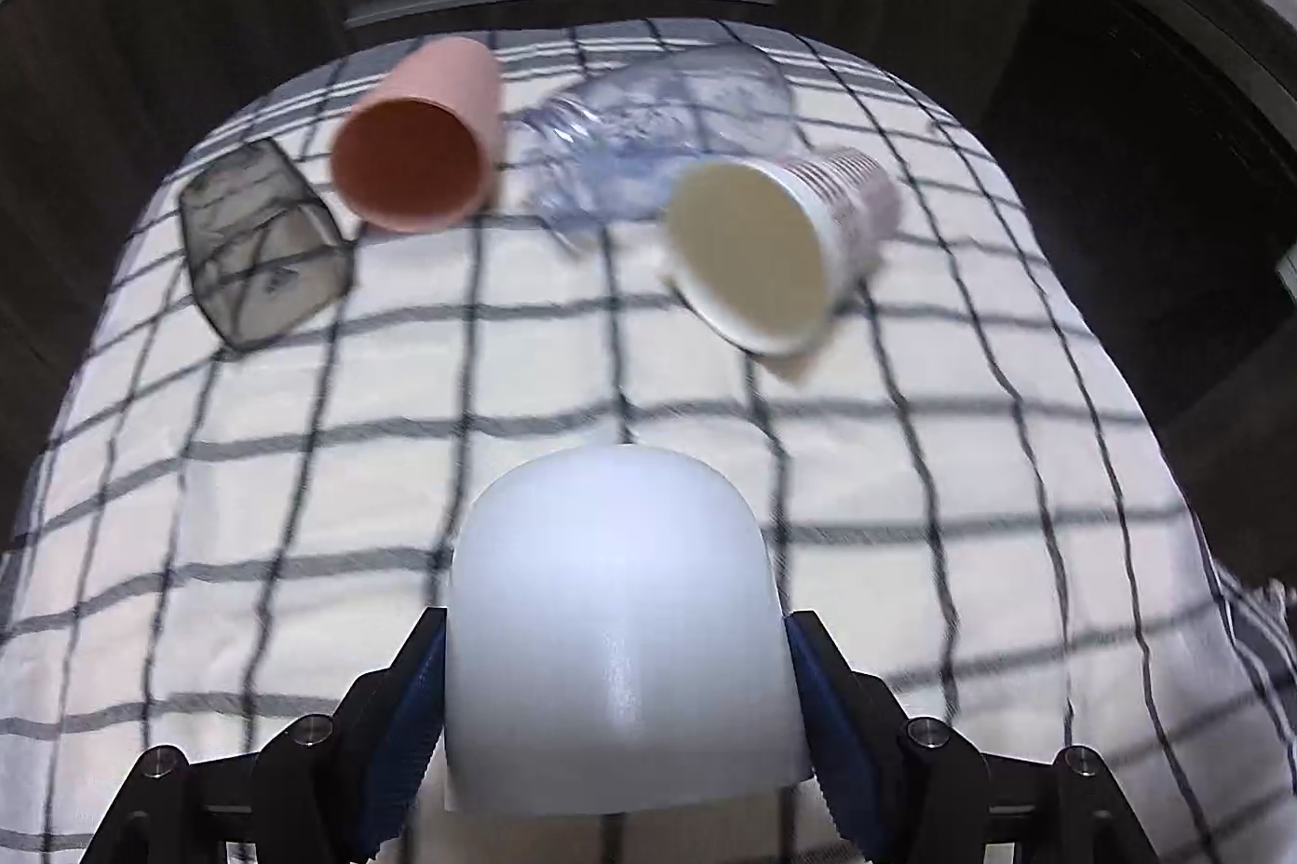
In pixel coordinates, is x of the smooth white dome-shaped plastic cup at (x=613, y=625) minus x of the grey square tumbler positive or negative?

Positive.

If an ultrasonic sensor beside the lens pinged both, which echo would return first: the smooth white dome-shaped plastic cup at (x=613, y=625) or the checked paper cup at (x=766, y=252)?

The smooth white dome-shaped plastic cup.

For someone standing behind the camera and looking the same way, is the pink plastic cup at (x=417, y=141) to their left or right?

Left.

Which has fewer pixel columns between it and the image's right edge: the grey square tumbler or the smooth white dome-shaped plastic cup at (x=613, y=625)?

The smooth white dome-shaped plastic cup.

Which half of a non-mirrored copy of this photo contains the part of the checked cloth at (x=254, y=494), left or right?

Left.

